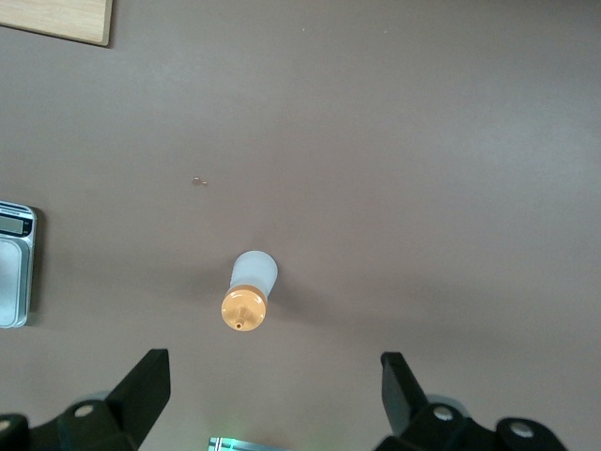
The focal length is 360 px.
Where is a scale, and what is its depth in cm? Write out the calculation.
Position in the image: (17, 218)
Endpoints: (17, 204), (17, 326)
Apparent size = 326 - 204 = 122 px
Physical size ≈ 19.6 cm
Distance = focal length · physical size / apparent size = 360 · 19.6 / 122 = 57.8 cm
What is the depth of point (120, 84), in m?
0.541
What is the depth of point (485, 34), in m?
0.527
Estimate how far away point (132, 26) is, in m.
0.527
